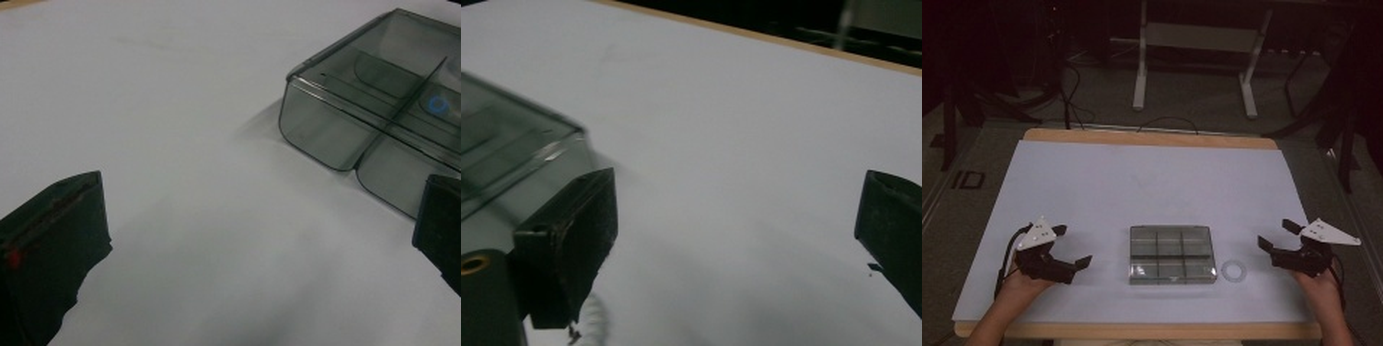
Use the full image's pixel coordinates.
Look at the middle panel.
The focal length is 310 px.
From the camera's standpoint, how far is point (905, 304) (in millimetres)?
160

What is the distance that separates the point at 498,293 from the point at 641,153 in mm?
204

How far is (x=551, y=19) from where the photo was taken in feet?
1.637

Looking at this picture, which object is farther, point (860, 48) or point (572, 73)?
point (860, 48)

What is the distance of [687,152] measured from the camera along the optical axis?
0.255 m

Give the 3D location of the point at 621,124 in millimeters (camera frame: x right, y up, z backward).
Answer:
(-62, 43, -285)

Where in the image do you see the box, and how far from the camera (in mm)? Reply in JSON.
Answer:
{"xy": [465, 157], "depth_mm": 254}

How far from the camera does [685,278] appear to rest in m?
0.176

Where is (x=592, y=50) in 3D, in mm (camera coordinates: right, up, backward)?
(-126, 157, -407)

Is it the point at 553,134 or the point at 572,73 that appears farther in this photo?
the point at 572,73

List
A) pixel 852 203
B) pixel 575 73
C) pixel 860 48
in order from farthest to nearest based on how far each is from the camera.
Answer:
1. pixel 860 48
2. pixel 575 73
3. pixel 852 203

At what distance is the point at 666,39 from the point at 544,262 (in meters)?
0.415

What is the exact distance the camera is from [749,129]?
275mm

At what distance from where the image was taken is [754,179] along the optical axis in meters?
0.230

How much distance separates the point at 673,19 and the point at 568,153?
1.245 feet

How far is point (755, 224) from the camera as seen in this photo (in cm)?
20.1

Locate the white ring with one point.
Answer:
[590, 318]

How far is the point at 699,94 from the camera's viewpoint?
1.051ft

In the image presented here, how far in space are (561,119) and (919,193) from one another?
199 mm
